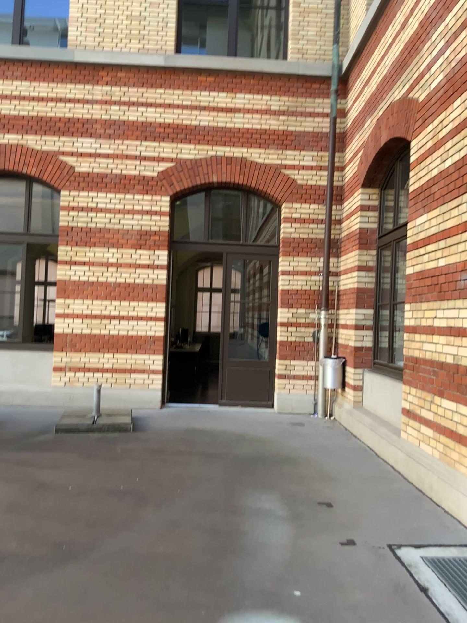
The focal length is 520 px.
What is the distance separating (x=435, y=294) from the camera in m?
4.31

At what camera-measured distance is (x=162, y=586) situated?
2.65 m

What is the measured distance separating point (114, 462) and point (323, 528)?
215 cm

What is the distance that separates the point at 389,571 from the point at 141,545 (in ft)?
4.73

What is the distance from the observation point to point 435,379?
4227 mm

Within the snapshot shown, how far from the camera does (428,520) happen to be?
3.53m

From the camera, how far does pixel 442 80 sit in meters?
4.28

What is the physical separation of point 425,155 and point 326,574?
3472mm

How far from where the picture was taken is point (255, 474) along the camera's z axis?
4.54 metres

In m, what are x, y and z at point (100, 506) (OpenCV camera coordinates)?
(-0.97, 1.41, 3.70)

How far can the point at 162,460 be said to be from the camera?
4.88m

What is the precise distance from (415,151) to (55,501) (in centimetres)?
417

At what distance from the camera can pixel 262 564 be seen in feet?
9.54

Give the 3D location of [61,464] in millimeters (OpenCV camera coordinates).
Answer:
(-1546, 1380, 4594)

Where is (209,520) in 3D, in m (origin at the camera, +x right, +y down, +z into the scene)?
(-0.17, 1.43, 3.50)

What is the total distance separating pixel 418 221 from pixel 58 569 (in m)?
3.88

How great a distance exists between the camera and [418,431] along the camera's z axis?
179 inches
